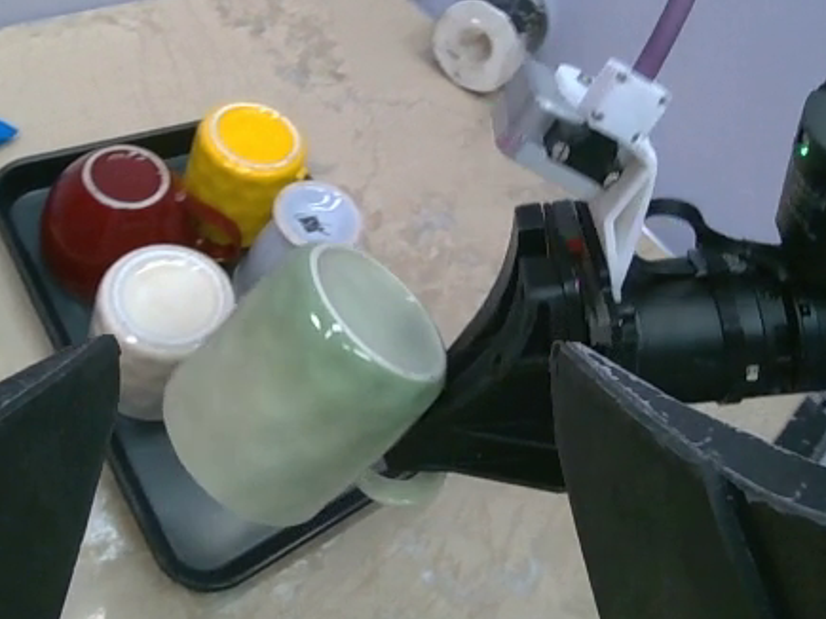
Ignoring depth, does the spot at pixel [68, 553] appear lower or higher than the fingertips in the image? In the image, the spot at pixel [68, 553] appears lower than the fingertips.
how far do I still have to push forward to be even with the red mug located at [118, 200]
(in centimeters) The along-axis distance from the fingertips to the red mug located at [118, 200] works out to 26.2 cm.
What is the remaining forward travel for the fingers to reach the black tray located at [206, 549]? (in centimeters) The approach depth from the fingertips to the black tray located at [206, 549] is about 7.6 cm.
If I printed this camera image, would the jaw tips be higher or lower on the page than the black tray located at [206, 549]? The jaw tips are higher in the camera image.
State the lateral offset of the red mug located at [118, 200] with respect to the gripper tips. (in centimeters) The lateral move that lines the hand up with the red mug located at [118, 200] is 15.7 cm left.
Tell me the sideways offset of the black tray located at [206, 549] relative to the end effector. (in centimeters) With respect to the gripper tips, the lateral displacement of the black tray located at [206, 549] is 9.3 cm left.
